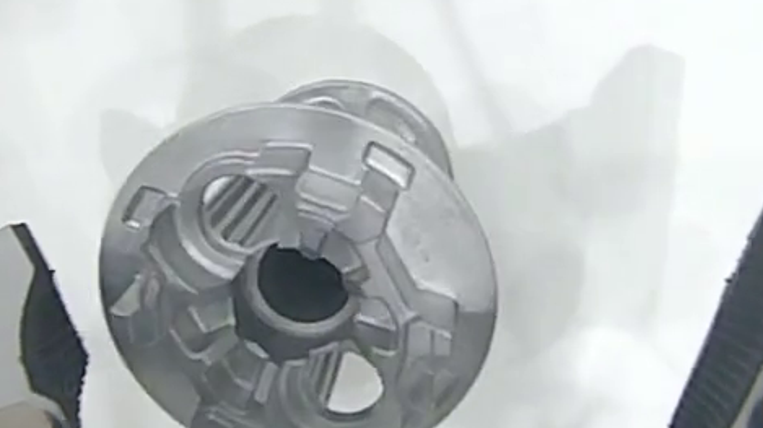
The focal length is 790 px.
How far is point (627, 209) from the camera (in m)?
0.164
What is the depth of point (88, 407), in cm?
18.7
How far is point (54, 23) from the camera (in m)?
0.158
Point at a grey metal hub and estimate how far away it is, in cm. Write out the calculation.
Location: (296, 275)
Edges: (115, 345), (478, 225)
Apparent size = √((478 - 115)² + (345 - 225)²) = 382 px
Actual size ≈ 5.8 cm
Depth = focal length · actual size / apparent size = 790 · 5.8 / 382 = 12.0 cm
